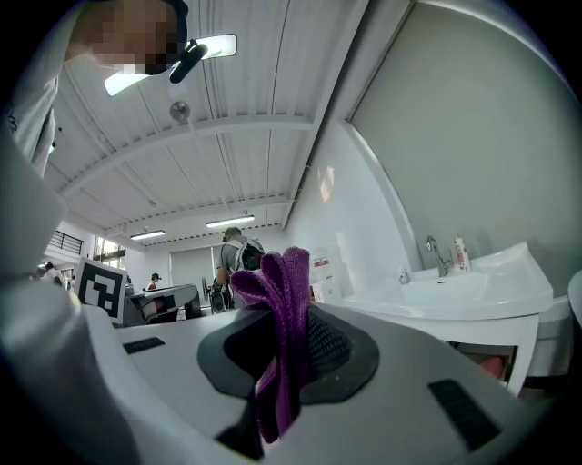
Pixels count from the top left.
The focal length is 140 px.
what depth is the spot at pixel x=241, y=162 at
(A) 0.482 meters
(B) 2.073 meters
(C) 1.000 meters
(B)

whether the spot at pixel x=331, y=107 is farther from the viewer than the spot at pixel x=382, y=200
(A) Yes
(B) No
(A)

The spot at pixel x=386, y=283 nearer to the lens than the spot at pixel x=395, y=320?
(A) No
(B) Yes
(A)

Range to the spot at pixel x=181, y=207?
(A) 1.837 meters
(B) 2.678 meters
(B)

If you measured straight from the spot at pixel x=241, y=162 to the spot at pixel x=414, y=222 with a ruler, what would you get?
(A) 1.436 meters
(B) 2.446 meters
(B)

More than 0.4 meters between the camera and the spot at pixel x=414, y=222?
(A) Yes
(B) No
(A)

